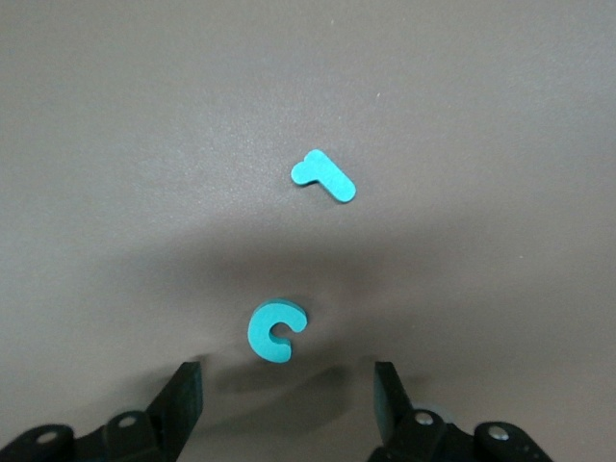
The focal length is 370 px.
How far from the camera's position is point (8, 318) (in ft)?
0.498

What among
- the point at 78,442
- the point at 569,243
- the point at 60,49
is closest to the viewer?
the point at 78,442

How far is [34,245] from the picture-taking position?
0.151 m

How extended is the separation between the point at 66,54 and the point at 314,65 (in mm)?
99

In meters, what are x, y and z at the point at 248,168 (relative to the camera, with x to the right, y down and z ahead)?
(-0.026, -0.028, 0.155)

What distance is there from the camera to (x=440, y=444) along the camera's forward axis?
0.100 m

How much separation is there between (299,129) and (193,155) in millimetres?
45

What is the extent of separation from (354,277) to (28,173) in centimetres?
14.0

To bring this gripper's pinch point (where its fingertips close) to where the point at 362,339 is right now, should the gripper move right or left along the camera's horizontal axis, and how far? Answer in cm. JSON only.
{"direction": "right", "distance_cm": 3.3}

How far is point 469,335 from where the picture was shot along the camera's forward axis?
0.546 ft

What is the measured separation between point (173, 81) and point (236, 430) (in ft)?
0.492

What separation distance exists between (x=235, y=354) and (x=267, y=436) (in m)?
0.039

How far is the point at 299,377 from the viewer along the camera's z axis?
0.162m

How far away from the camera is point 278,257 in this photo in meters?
0.158

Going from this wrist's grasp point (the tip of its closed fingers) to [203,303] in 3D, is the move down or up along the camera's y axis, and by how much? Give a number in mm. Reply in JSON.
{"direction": "up", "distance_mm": 33}

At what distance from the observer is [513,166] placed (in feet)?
0.536

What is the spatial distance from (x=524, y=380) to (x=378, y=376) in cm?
7.9

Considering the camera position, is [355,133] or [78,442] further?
[355,133]

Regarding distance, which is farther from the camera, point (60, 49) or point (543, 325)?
point (543, 325)

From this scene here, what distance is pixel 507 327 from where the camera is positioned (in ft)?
0.549

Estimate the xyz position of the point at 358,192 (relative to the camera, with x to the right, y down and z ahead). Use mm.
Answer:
(20, -18, 159)

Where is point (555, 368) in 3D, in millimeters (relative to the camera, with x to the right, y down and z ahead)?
(113, 61, 170)

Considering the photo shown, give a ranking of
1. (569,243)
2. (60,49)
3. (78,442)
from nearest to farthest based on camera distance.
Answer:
(78,442) → (60,49) → (569,243)

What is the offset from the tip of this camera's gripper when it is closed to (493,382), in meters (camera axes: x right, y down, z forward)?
(0.093, 0.005, 0.004)

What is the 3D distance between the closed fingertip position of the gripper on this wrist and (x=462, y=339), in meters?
0.080

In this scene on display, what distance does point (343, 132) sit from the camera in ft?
0.516
